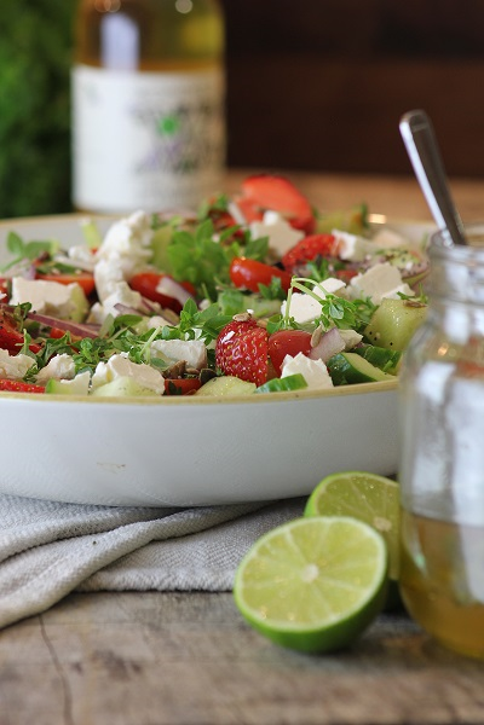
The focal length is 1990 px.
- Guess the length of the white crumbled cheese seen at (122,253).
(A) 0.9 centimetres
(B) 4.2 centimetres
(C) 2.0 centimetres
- B
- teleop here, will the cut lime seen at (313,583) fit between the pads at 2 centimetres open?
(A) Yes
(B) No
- B
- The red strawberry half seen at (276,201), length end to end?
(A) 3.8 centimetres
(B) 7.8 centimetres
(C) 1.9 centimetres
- A
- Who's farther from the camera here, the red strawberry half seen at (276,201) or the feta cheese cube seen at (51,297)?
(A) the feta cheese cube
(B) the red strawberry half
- B
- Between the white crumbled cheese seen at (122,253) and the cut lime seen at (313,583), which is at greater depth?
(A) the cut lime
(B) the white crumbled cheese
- B
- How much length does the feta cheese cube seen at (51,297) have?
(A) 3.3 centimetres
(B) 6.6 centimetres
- A
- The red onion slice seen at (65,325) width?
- 0.4 centimetres.
